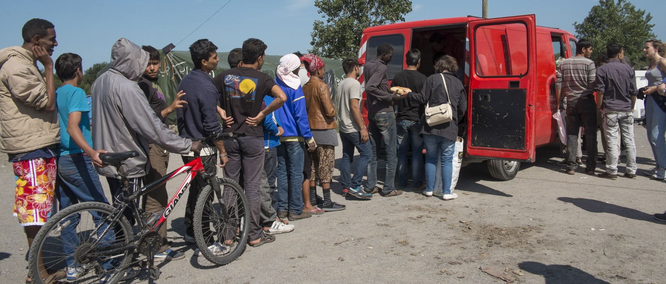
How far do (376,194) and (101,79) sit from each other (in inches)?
149

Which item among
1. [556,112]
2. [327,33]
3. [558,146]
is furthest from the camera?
[327,33]

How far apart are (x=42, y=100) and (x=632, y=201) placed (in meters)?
6.27

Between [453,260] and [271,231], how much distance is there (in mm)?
1865

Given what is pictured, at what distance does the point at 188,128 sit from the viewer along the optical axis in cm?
401

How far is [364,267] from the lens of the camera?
3719 mm

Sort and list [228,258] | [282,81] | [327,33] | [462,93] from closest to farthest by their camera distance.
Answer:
[228,258] < [282,81] < [462,93] < [327,33]

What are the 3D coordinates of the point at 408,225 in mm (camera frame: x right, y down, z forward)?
(805, 889, 4793)

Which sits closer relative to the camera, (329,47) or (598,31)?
(329,47)

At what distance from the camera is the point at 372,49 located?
6.84 metres

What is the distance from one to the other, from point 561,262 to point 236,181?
289 centimetres

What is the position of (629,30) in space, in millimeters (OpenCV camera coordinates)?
(24048, -9034, 36281)

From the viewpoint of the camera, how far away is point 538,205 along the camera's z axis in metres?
5.37

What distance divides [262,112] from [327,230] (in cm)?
148

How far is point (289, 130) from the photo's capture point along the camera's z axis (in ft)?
15.6

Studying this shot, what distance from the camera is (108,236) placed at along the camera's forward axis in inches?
128

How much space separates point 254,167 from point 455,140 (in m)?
2.76

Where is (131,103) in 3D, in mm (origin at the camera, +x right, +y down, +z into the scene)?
(-1542, -298, 3430)

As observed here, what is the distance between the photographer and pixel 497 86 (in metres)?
5.59

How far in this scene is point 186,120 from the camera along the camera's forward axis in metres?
4.02

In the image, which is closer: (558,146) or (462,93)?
(462,93)

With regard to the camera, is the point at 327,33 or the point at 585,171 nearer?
the point at 585,171

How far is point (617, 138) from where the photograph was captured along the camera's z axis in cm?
662
